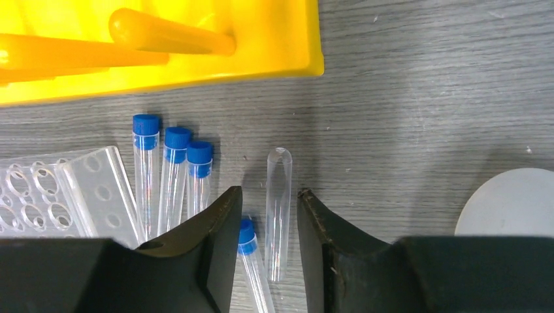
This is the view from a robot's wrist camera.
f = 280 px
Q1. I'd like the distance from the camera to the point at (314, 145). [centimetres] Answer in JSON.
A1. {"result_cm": 14.1}

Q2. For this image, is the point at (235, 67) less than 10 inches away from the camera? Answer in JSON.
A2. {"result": true}

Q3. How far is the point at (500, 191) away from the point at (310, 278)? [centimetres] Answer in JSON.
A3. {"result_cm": 8.5}

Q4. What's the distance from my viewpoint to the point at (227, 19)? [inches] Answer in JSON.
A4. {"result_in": 4.6}

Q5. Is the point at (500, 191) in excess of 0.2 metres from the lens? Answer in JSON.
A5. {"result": false}

